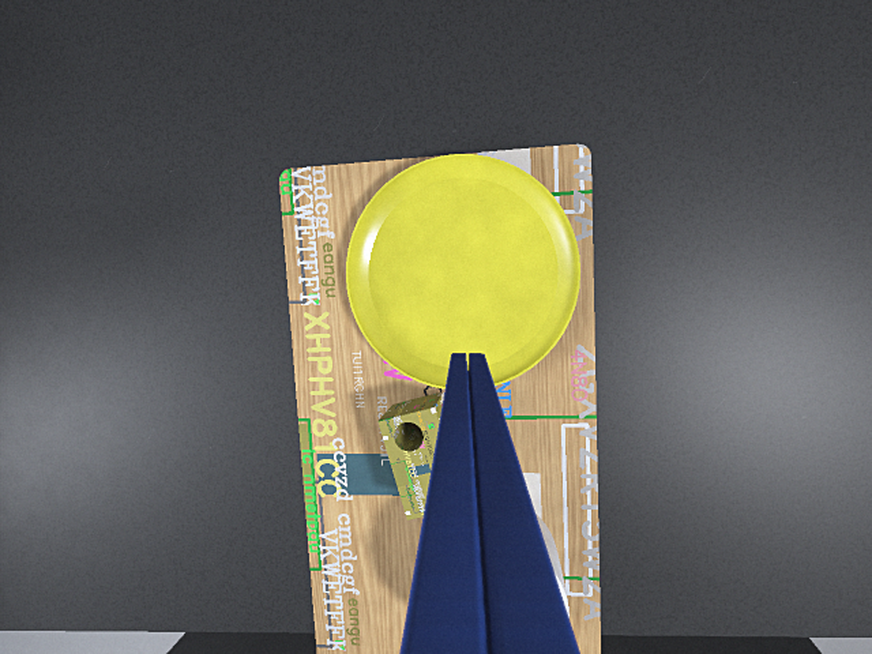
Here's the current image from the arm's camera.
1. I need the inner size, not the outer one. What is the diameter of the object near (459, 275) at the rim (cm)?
18.0 cm
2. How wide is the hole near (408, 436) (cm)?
2.3 cm
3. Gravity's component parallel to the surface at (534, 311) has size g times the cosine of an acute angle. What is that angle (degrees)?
90 degrees
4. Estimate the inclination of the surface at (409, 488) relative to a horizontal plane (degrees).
0 degrees
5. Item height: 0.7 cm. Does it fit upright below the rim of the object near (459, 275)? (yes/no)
yes
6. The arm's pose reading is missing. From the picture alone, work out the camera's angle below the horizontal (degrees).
80 degrees
